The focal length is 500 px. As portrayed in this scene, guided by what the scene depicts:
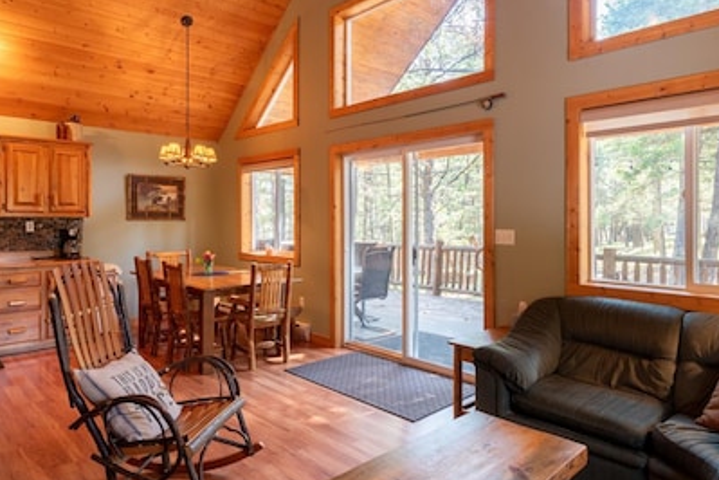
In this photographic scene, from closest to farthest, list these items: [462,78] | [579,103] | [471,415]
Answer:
1. [471,415]
2. [579,103]
3. [462,78]

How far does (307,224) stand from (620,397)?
3.74 meters

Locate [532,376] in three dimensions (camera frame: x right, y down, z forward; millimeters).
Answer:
(988, 783, 2872)

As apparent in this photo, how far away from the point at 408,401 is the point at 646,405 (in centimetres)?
166

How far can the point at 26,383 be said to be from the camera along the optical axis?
13.6 ft

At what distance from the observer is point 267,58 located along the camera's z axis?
6.27 metres

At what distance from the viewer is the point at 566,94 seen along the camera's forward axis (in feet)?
11.7

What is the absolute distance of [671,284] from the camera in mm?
3273

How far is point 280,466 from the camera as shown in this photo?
2788 millimetres

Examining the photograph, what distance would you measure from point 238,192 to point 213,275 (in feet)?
6.50

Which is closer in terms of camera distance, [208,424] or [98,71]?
[208,424]

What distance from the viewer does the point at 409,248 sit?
472 centimetres

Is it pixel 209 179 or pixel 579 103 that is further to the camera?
pixel 209 179

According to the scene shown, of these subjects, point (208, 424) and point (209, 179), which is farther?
point (209, 179)

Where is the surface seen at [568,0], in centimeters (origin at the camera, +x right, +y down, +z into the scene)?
(145, -165, 355)

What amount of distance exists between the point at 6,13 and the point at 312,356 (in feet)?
14.3

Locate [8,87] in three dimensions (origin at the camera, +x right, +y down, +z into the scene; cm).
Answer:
(-375, -162, 523)

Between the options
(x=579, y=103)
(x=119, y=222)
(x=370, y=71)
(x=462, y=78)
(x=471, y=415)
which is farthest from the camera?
(x=119, y=222)

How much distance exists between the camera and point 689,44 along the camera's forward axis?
10.1 feet

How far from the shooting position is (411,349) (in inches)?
186

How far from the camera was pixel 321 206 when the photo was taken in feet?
17.9

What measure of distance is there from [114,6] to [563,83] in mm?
4315

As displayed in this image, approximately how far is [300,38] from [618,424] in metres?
5.06
